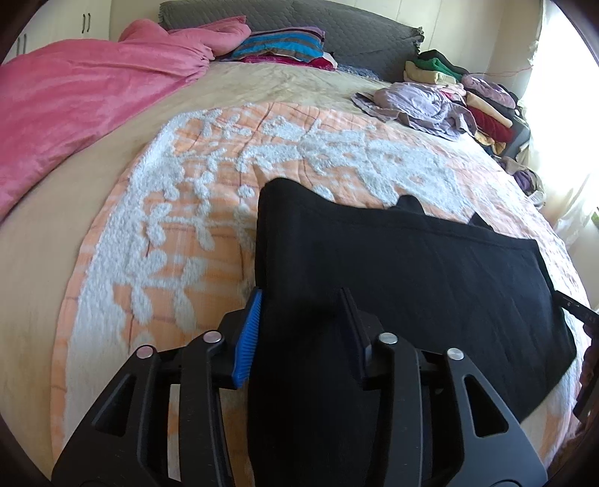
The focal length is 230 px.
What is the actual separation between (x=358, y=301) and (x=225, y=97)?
0.57 metres

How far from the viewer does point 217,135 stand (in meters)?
0.29

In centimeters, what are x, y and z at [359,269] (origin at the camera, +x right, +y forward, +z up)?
(4.2, 15.6, -2.1)

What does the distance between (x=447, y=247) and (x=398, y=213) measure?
0.06 metres

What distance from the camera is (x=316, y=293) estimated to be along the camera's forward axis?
0.14 metres

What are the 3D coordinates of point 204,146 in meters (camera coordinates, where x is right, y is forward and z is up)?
(-0.126, 0.271, 0.122)

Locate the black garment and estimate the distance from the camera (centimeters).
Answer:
(404, 270), 16.1 centimeters

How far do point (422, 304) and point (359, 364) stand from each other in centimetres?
10.3

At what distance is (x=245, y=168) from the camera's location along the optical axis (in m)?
0.25

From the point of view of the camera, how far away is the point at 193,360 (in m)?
0.06

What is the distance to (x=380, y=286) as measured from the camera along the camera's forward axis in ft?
0.49

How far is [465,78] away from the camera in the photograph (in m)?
1.06

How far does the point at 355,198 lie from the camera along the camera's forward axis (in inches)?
9.59

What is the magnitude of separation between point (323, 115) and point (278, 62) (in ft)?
3.71

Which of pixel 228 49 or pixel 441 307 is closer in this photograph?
pixel 441 307

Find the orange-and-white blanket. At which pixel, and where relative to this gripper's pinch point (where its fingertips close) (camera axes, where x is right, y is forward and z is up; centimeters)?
[157,240], offset (-11.4, 3.1, 3.4)

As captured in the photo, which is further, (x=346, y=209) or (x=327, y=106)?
(x=327, y=106)

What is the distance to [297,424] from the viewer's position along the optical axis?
0.285 feet

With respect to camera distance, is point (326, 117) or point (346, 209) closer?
point (346, 209)
